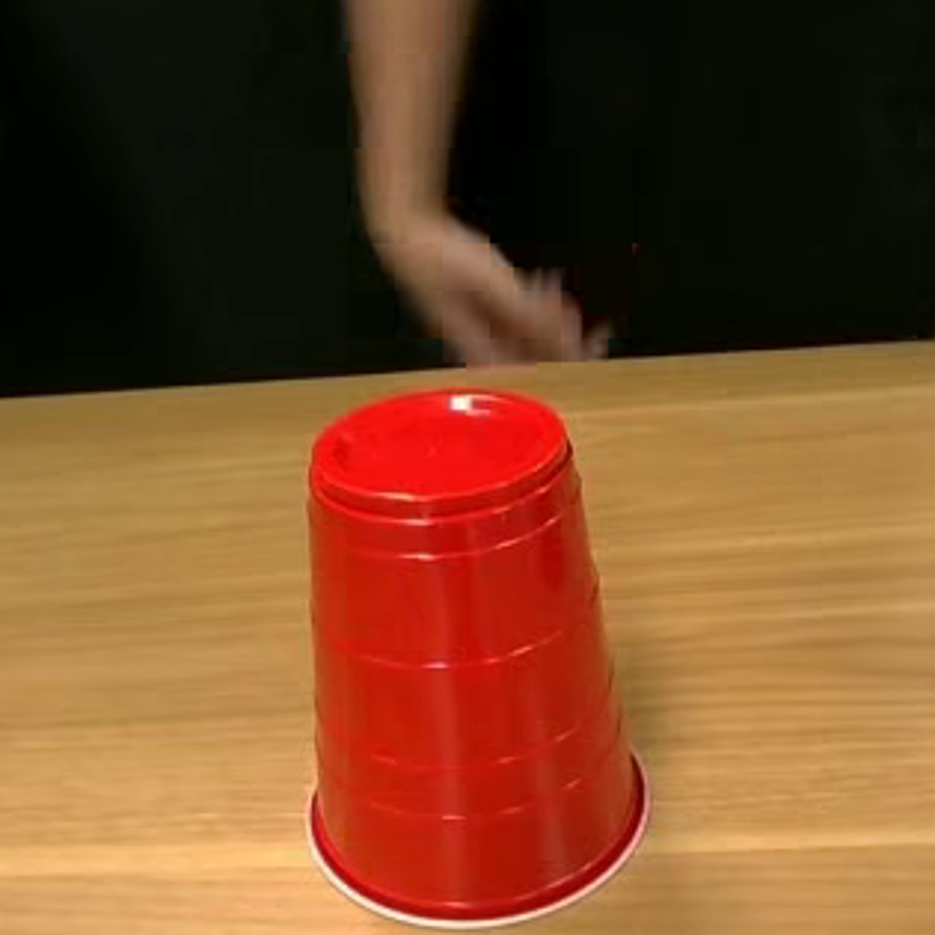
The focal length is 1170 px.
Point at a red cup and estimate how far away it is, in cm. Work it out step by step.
Pixel: (479, 799)
Opposite edges: (477, 393), (477, 924)
Span in the image = 924 - 393 = 531 px
True span ≈ 13.4 cm
Depth = focal length · true span / span in the image = 1170 · 13.4 / 531 = 29.5 cm
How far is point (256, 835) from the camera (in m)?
0.328
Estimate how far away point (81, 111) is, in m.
0.679
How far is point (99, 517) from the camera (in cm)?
50.5
